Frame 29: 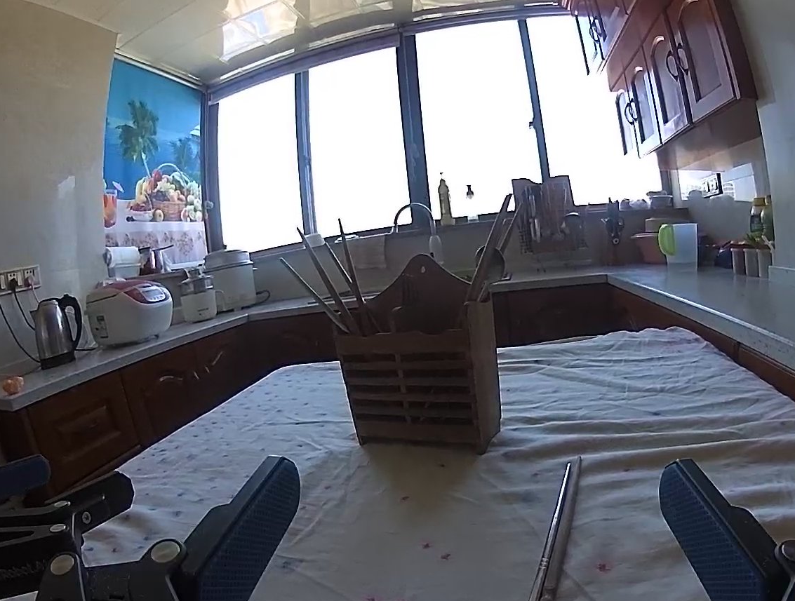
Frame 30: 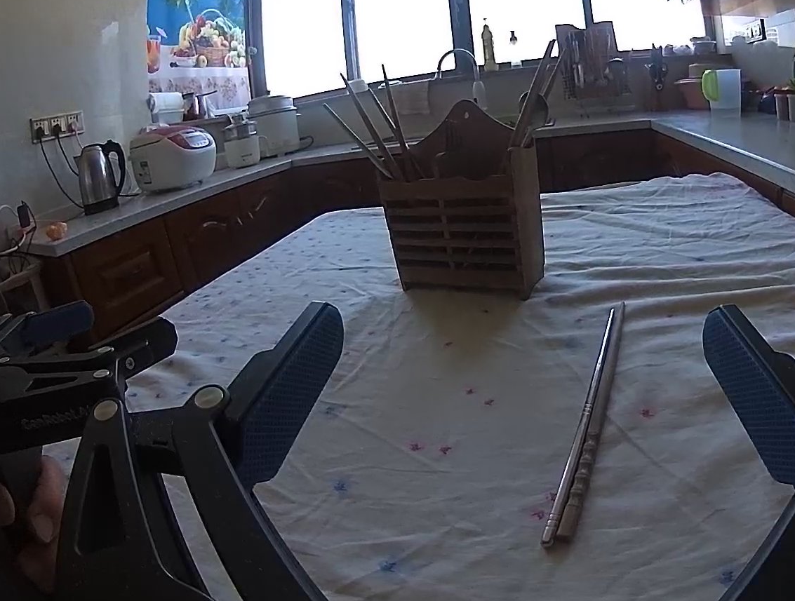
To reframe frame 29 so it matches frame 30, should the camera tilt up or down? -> down
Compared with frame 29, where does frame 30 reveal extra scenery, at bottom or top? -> bottom
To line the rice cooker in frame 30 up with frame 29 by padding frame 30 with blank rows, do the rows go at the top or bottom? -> top
